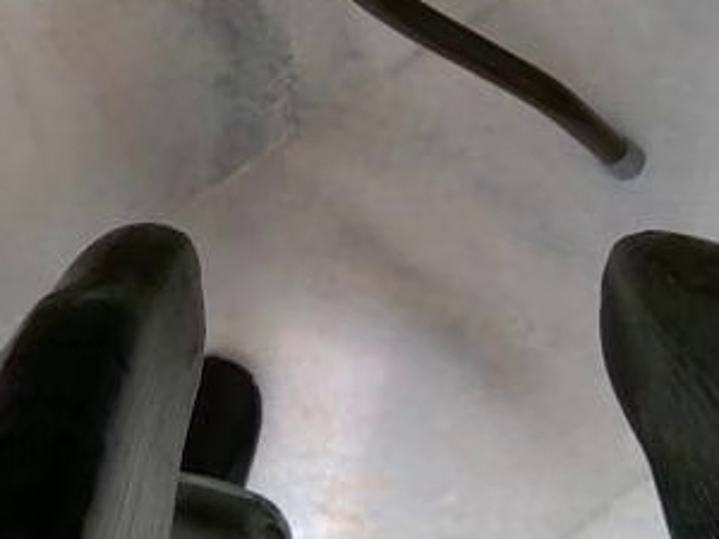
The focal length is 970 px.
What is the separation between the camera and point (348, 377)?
648mm

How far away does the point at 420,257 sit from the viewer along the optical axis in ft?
2.138

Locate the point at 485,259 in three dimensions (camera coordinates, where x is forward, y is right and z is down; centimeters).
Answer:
(65.6, 8.4, -0.7)

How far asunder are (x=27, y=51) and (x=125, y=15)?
69 millimetres

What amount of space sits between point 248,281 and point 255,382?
6.6 centimetres

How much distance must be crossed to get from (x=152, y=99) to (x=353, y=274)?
178 mm

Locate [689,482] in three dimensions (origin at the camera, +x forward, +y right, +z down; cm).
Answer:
(8.5, 2.8, 1.8)

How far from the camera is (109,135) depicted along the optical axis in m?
0.629

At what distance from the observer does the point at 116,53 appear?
2.063 feet

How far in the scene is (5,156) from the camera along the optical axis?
2.043ft

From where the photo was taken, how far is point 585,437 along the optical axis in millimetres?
665

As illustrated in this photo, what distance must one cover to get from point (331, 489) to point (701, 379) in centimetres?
58.5

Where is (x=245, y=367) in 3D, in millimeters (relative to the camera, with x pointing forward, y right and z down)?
(642, -76, 64)

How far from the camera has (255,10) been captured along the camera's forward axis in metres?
0.637

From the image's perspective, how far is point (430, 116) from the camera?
65.1cm

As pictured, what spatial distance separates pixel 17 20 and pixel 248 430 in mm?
310

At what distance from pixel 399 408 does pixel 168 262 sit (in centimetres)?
57.1

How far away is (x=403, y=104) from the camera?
0.649 m
